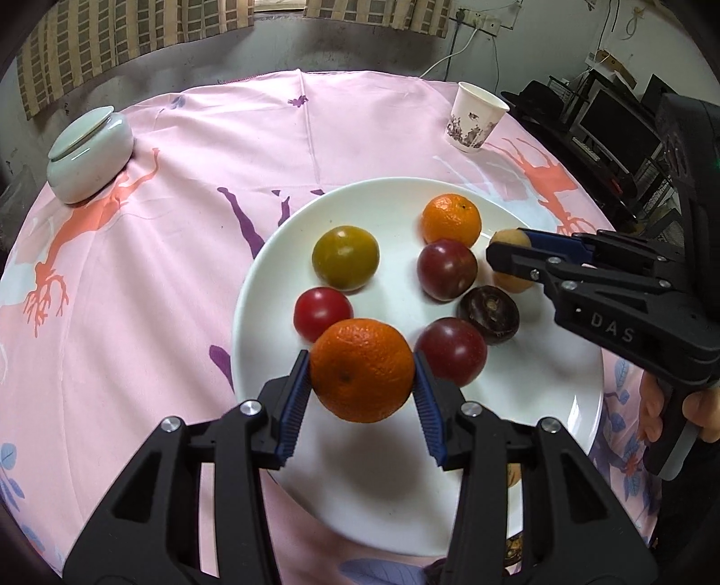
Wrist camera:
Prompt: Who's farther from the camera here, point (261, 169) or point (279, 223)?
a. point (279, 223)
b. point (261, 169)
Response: b. point (261, 169)

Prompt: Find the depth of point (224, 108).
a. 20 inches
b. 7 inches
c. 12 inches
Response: c. 12 inches

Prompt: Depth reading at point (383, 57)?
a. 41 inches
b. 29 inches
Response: b. 29 inches

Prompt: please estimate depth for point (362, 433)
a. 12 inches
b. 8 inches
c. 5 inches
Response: c. 5 inches

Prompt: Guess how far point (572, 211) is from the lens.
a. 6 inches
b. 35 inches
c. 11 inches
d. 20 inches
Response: c. 11 inches

